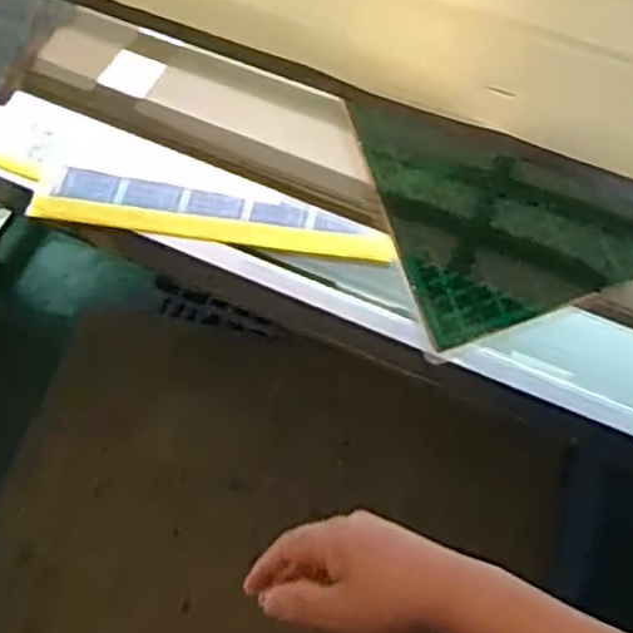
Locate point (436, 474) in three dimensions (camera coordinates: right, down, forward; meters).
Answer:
(0.210, 0.249, 1.347)

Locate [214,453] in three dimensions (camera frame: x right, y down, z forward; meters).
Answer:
(-0.177, 0.238, 1.578)

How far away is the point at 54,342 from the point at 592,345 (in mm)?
1205

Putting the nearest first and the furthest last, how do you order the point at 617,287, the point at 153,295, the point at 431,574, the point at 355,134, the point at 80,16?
1. the point at 431,574
2. the point at 617,287
3. the point at 355,134
4. the point at 80,16
5. the point at 153,295

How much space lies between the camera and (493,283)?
65.1cm

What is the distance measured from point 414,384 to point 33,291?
2.979 feet

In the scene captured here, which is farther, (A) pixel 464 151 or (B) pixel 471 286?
(A) pixel 464 151

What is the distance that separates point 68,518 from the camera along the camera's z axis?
1515 millimetres

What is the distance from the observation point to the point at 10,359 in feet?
5.855

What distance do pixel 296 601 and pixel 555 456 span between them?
0.899 meters

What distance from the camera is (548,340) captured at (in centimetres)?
100.5

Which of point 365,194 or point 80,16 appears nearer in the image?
point 365,194

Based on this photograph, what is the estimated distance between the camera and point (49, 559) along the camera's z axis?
4.911 feet

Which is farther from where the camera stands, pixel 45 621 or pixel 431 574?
pixel 45 621

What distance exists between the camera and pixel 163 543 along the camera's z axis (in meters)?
1.515

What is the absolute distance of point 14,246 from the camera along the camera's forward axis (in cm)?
174.2

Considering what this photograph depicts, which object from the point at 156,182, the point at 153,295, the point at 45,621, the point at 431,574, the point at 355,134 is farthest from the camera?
the point at 153,295

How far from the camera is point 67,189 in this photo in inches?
41.09

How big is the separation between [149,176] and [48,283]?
31.60 inches

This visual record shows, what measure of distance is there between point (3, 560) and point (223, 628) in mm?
390

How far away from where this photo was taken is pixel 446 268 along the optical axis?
65.8cm

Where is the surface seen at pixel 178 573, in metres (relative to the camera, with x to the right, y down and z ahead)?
(-0.222, 0.420, 1.501)

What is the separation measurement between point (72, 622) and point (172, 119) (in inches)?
40.62
